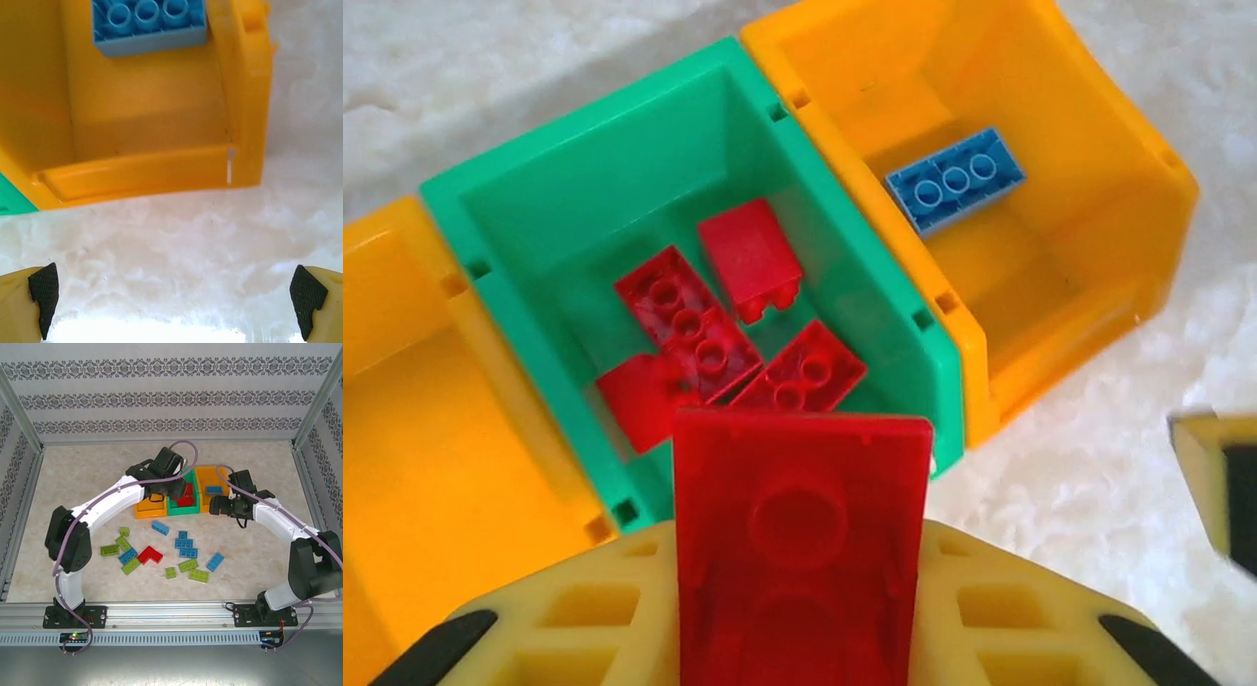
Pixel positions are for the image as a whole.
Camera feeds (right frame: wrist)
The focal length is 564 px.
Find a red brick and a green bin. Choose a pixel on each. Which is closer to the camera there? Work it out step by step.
Red brick: at (800, 499), depth ~ 6.1 cm
Green bin: at (559, 186), depth ~ 20.5 cm
Compare the depths: 6.1 < 20.5
Closer: red brick
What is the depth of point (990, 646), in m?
0.06
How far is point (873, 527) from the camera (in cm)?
6.2
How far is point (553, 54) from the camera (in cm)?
27.6
